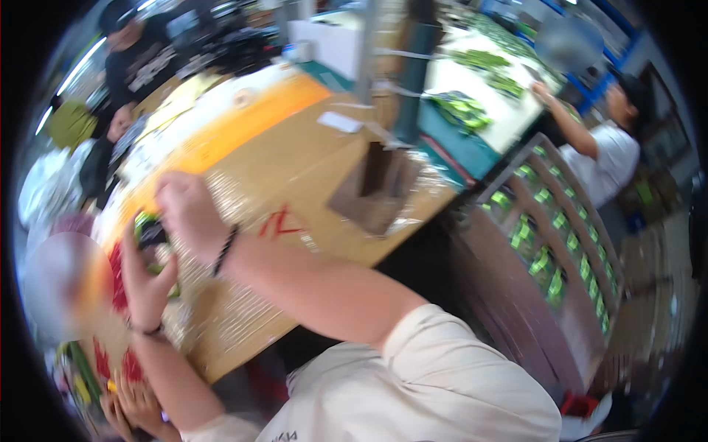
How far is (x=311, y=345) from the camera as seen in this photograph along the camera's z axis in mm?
535

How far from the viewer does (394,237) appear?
13.12 inches

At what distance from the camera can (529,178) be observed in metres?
0.417

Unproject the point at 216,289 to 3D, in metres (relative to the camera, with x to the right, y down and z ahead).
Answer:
(-0.216, 0.089, 0.277)

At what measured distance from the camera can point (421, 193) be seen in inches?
14.24

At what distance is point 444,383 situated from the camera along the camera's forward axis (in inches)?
7.06

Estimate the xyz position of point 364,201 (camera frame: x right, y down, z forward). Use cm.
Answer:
(0.3, -4.0, 32.9)

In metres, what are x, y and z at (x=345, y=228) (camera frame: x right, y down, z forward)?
(-0.026, -0.001, 0.326)

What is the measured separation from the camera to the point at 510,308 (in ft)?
1.460

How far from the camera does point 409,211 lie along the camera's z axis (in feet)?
1.145

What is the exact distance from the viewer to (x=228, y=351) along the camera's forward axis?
257mm

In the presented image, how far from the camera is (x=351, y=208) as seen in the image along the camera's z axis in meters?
0.329

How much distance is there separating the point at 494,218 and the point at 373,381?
33.9cm
